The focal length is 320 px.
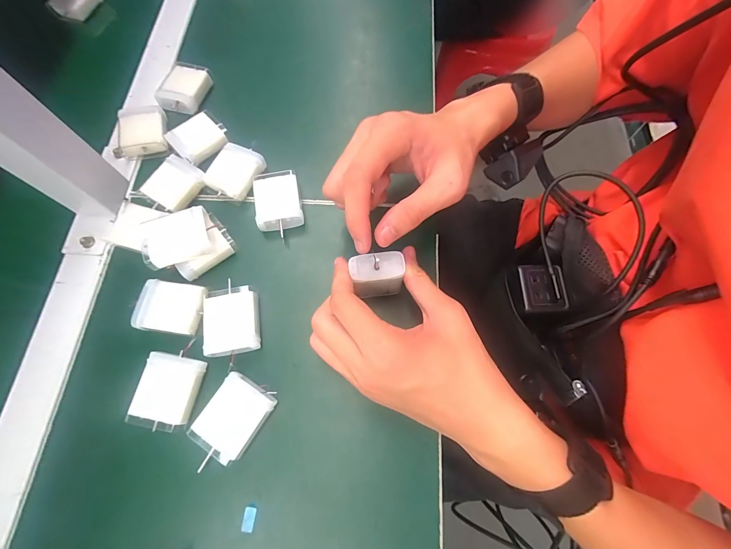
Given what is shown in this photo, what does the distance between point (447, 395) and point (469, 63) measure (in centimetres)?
95.9

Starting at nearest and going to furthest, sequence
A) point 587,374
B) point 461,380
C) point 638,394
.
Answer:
point 461,380 < point 638,394 < point 587,374

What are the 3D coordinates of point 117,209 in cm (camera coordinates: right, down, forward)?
(-23.2, -6.0, 30.4)

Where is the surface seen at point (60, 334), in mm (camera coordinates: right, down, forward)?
(-257, 50, 273)

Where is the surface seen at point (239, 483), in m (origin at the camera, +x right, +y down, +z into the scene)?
(-0.091, 0.151, 0.234)

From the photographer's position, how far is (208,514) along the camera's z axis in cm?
23.0

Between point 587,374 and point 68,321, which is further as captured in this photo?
point 587,374

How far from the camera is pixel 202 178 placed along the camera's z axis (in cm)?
30.7

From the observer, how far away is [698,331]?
24.3 cm

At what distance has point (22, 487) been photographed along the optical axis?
233mm

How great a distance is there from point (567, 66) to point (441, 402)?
33.4cm

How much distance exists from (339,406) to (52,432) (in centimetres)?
21.7

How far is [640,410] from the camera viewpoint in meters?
0.25

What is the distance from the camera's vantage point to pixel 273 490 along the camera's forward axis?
0.23 metres

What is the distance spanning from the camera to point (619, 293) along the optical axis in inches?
12.33

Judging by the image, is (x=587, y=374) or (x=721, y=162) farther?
(x=587, y=374)

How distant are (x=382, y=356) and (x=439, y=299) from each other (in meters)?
0.07

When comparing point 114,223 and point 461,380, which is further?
point 114,223

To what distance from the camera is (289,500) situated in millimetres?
230

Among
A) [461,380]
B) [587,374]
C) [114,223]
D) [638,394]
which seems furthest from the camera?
[587,374]

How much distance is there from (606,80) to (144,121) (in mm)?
465

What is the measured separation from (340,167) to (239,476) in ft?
0.76

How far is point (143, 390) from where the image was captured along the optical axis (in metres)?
0.24
